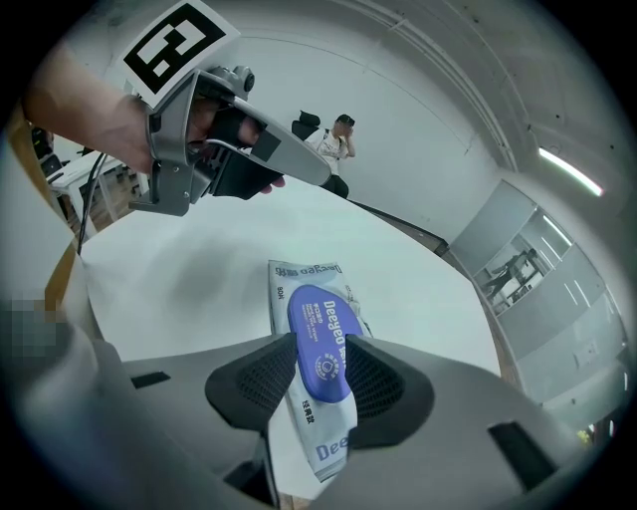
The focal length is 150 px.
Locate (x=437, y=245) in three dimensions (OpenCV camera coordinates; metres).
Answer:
(2.926, -0.338, 3.134)

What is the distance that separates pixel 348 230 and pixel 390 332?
0.749 ft

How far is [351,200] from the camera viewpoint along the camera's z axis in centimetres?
260.6

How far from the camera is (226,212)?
0.818ft

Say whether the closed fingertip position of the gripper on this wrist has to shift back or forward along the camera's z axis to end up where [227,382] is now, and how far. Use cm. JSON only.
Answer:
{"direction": "back", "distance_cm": 6.0}

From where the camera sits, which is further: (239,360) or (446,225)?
(446,225)

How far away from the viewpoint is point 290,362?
10.1 centimetres

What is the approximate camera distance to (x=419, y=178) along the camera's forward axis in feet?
7.554

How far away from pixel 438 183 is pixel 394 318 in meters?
3.517

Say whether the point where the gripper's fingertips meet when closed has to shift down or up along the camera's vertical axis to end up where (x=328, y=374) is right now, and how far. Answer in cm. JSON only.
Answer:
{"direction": "down", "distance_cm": 4.7}

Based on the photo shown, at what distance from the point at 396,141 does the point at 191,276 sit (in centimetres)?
288.2

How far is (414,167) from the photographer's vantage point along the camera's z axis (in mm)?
2151

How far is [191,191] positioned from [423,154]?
320.5 cm

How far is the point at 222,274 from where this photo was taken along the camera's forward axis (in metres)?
0.171

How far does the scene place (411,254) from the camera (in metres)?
0.375

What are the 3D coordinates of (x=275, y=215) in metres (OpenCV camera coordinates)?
(-0.088, -0.088, 0.289)

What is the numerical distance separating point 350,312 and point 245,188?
0.586ft

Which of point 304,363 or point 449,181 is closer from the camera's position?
point 304,363

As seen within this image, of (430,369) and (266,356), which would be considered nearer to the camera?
(430,369)

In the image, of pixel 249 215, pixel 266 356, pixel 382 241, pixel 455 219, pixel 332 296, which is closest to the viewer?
pixel 266 356

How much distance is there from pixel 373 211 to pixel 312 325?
120.16 inches

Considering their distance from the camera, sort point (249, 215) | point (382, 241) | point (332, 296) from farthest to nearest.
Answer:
point (382, 241), point (249, 215), point (332, 296)

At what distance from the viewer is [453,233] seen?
3.294 meters

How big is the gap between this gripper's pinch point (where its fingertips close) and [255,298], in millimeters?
91

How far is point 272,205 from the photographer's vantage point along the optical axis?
31.1cm

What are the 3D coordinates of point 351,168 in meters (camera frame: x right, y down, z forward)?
(0.529, -1.454, 2.169)

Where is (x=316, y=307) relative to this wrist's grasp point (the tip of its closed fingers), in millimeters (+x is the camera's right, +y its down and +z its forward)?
(4, -2, 47)
